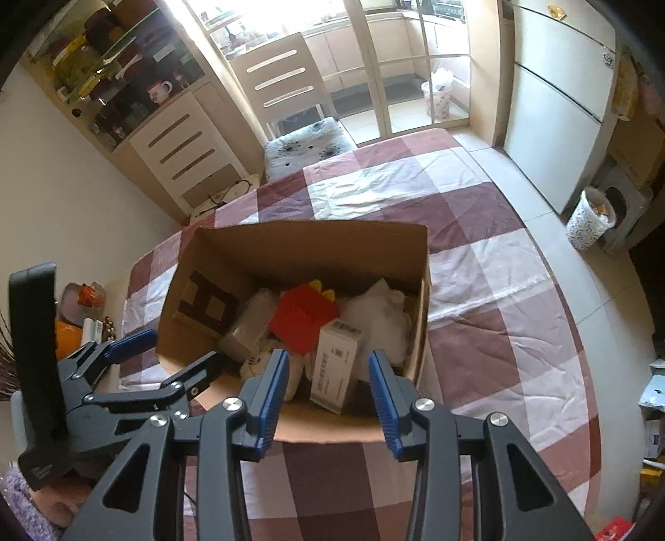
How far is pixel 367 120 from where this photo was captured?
5.037ft

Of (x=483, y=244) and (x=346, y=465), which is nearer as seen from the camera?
(x=346, y=465)

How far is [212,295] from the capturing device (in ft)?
0.900

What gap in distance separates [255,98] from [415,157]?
965mm

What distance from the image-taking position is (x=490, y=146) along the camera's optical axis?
4.090ft

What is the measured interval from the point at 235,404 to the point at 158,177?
4.070 feet

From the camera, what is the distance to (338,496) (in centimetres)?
24.4

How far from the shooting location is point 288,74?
0.847 meters

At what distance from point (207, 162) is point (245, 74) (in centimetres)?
46.0

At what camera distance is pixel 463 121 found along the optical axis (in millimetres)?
1361

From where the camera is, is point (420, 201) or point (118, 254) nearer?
point (420, 201)

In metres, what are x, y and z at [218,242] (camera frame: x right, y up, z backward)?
(-0.117, 0.050, -0.257)

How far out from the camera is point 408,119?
1.489 m

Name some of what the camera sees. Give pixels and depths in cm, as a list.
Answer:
- white medicine box [337, 360]: 22.1 cm

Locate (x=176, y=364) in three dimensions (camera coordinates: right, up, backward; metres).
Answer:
(-0.150, -0.076, -0.215)

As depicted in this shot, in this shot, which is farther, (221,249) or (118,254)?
(118,254)

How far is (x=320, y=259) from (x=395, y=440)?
7.87 inches

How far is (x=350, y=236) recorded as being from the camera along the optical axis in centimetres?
20.4
